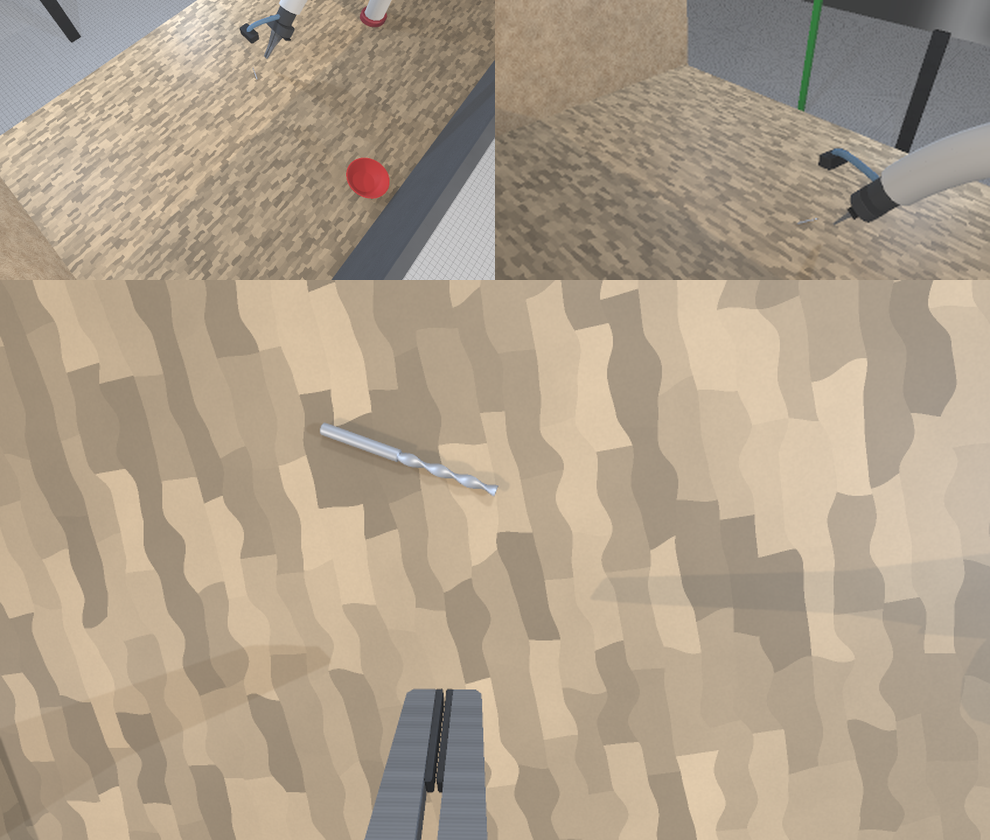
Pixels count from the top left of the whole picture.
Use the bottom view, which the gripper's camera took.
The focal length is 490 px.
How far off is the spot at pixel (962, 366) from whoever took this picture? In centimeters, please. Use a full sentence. Along the camera's viewing axis, the spot at pixel (962, 366) is 11.2 centimeters out.
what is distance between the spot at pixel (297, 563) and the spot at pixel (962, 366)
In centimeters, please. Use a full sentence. The vector from the spot at pixel (297, 563) to the spot at pixel (962, 366) has a length of 17.0 centimeters.
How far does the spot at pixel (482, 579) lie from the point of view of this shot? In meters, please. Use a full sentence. In camera coordinates, the spot at pixel (482, 579) has a depth of 0.132 meters.
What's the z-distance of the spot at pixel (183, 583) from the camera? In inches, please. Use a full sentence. In this image, the depth of the spot at pixel (183, 583) is roughly 5.6 inches.
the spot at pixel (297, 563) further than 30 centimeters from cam no
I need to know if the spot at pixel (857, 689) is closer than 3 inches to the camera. no
